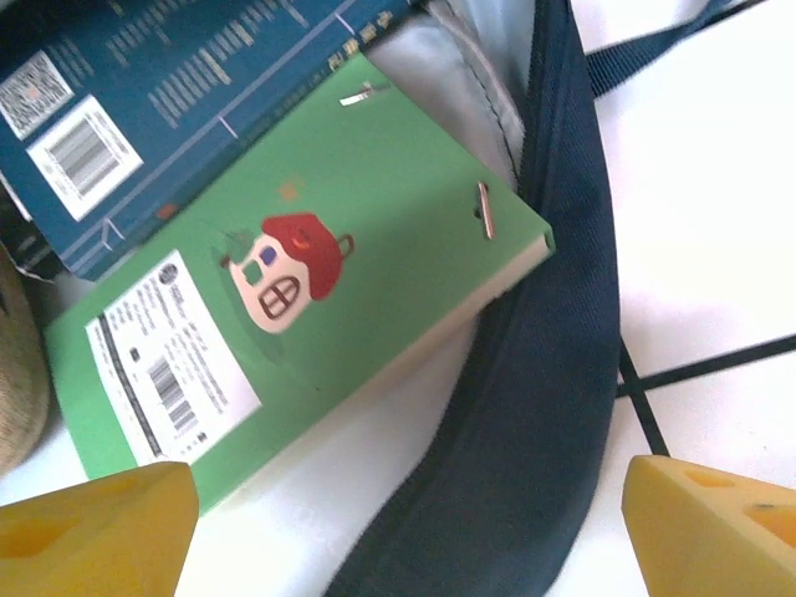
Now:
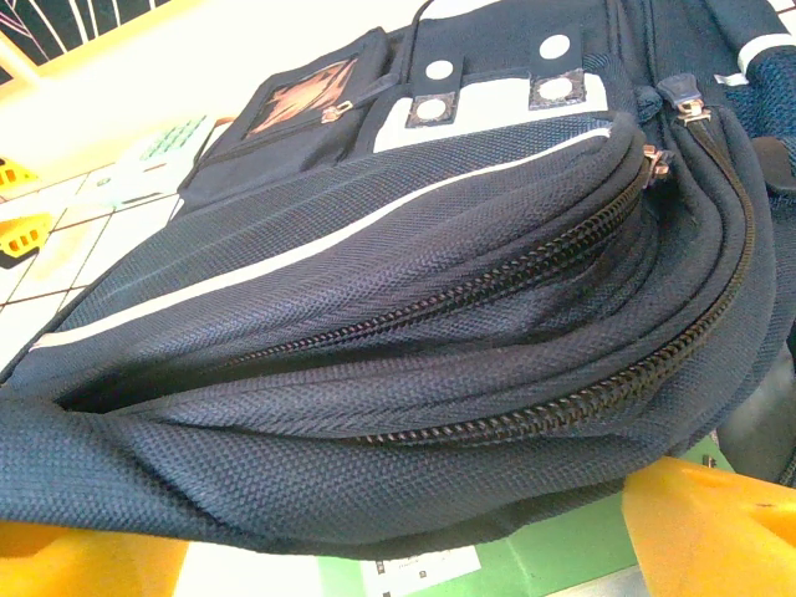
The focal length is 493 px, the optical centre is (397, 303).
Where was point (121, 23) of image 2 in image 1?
out of view
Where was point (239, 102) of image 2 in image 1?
out of view
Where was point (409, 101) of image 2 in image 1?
out of view
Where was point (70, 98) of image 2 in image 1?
out of view
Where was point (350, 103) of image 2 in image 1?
out of view
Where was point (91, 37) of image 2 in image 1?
out of view
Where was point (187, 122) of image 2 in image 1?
out of view
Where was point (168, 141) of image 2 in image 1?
out of view
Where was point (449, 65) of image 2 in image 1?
out of view
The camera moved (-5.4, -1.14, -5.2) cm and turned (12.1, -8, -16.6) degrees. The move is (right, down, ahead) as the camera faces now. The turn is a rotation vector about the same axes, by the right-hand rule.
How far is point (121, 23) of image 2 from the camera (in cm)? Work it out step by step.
Match in image 1: out of view, so can't triangulate
Depth ~ 48.5 cm
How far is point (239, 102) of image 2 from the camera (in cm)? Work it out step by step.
Match in image 1: out of view, so can't triangulate
Depth ~ 53.9 cm
